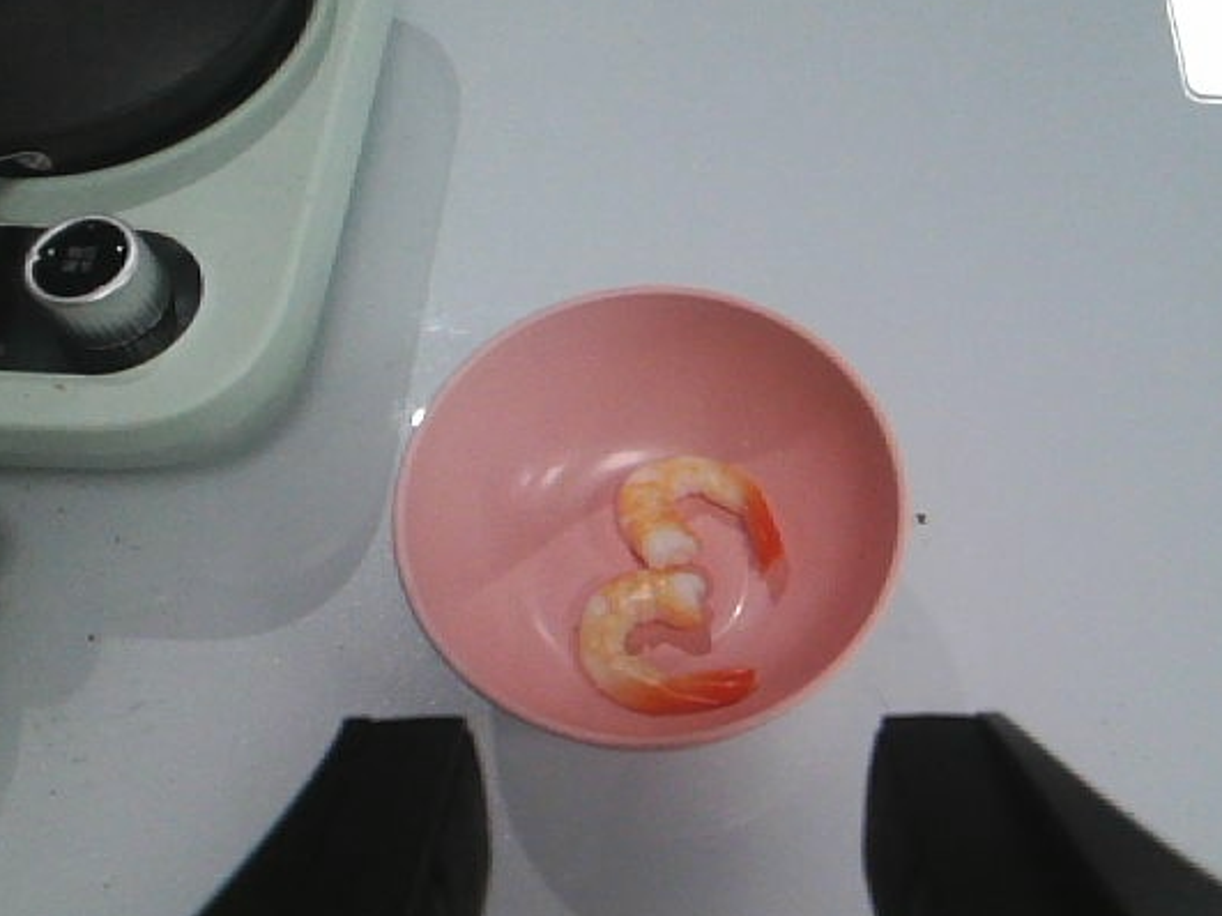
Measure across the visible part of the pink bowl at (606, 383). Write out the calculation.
Actual span ≈ 13.2 cm
Edges: (394, 517), (903, 517)
Span in the image = 903 - 394 = 509 px
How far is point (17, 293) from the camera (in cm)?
33.6
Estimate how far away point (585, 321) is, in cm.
32.7
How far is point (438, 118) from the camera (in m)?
0.444
